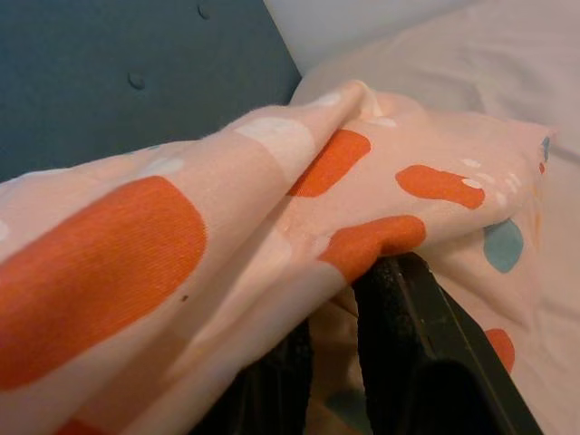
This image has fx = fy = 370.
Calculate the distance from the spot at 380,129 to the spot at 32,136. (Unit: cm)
roughly 38.3 centimeters
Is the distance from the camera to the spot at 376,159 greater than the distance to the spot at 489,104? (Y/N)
N
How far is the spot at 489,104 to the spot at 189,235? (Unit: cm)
roughly 55.4 centimeters
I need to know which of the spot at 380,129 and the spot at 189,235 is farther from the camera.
the spot at 380,129
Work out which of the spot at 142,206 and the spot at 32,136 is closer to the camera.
the spot at 142,206
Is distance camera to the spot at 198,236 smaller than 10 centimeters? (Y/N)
Y
